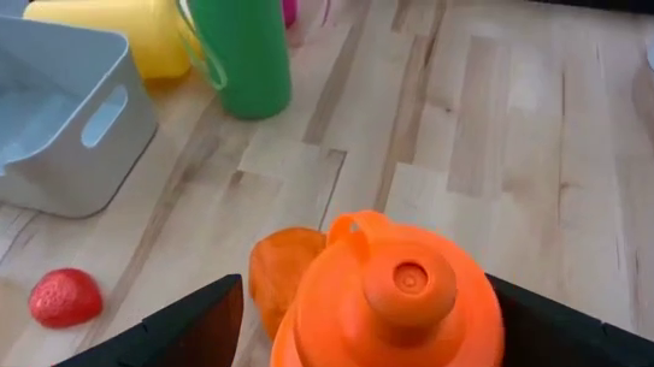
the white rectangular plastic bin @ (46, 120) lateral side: left
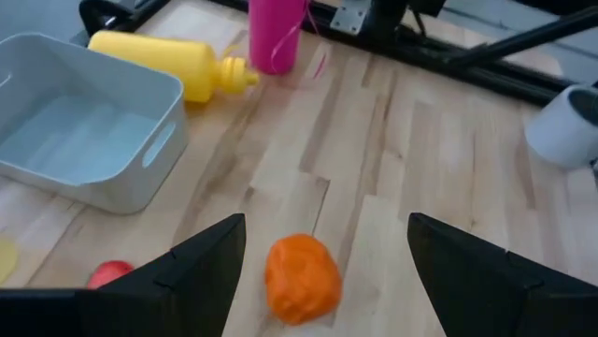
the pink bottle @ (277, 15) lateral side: left
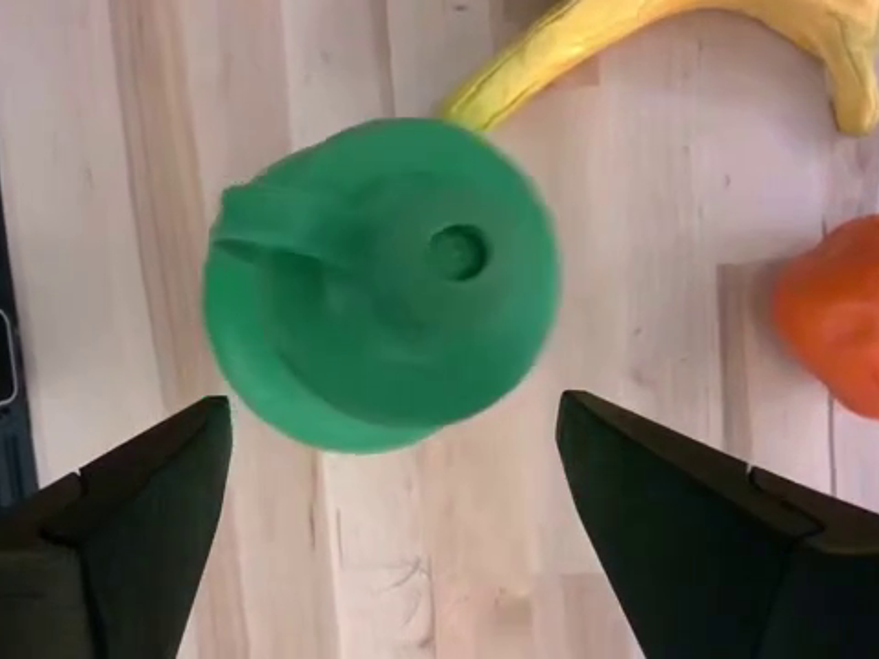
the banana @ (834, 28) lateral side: right
